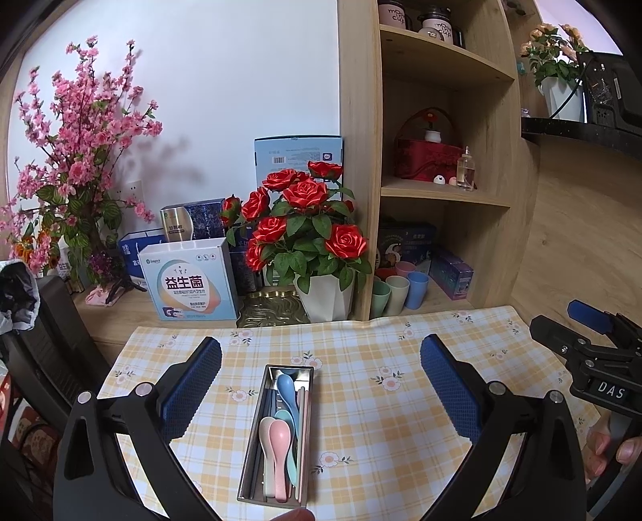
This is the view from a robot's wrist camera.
Q1. Quick one: the rose pot at 327,297 nearer the lens than the spoons at 279,437? Return JSON.
A1. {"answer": false}

Q2. Pixel 300,54 — depth in m? Round it. Return JSON.
A2. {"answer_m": 0.60}

Q3. Tell me the distance between the rose pot at 327,297 and the checked tablecloth at 401,421. Answer in m. Round it. Return JSON.
A3. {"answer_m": 0.33}

Q4. Out of pixel 142,278 and the checked tablecloth at 401,421, which one is the farther away? Return JSON.
A4. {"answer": "pixel 142,278"}

Q5. How much farther from the camera is pixel 107,282 than the metal tray at 251,461 in m? Round it. Return JSON.
A5. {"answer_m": 0.47}

Q6. Tell me how far into the scene pixel 358,431 sits, measured from the camera. Answer in m. Round it. Return JSON.
A6. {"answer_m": 0.36}

